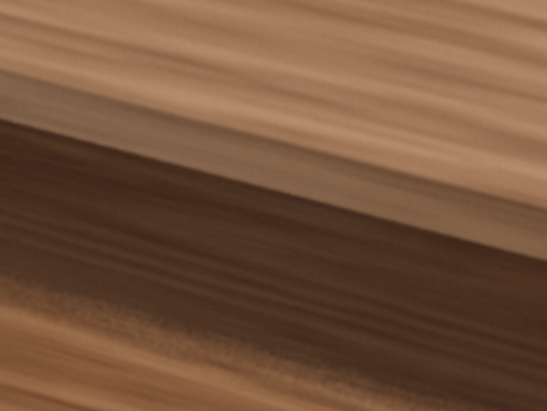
The actual distance between the spot at (64, 149) and the spot at (293, 273) is close to 3 inches.
Between the spot at (298, 240) and the spot at (127, 64), the greater distance from the camera belongs to the spot at (298, 240).
As far as I can tell, the spot at (293, 273) is 16 inches from the camera.
The segment joining the spot at (298, 240) and the spot at (127, 64) has a length of 8 inches.
